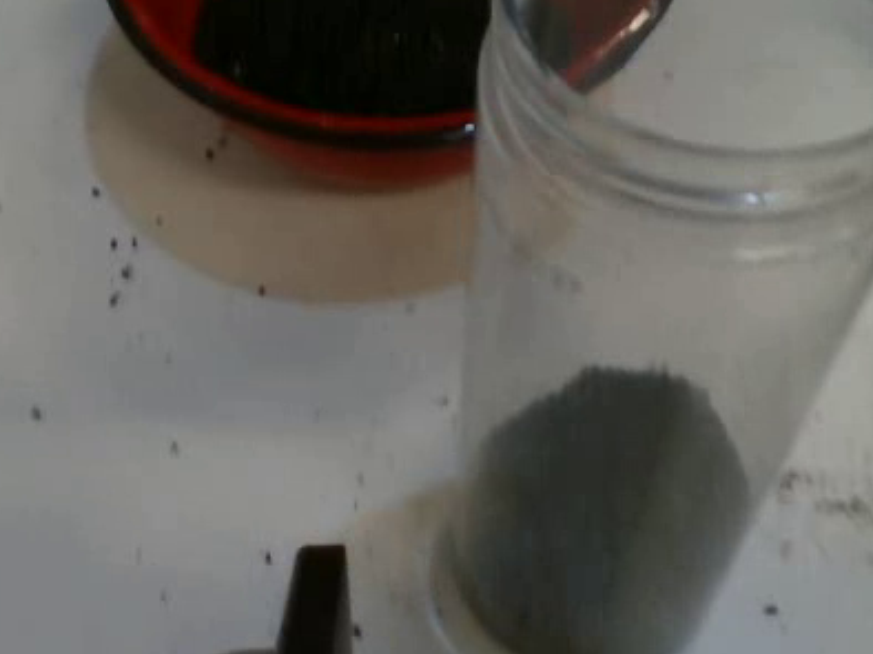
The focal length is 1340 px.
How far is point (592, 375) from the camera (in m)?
0.21
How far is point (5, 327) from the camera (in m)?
0.37
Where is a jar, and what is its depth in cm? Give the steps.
Pixel: (727, 43)
Endpoints: (477, 190), (854, 313)
Size in pixels = √((854 − 477)² + (313 − 190)²) = 397 px
Real size ≈ 6.0 cm
Distance from the camera = focal length × real size ÷ size in pixels = 1340 × 6.0 ÷ 397 = 20.3 cm
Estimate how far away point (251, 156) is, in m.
0.40
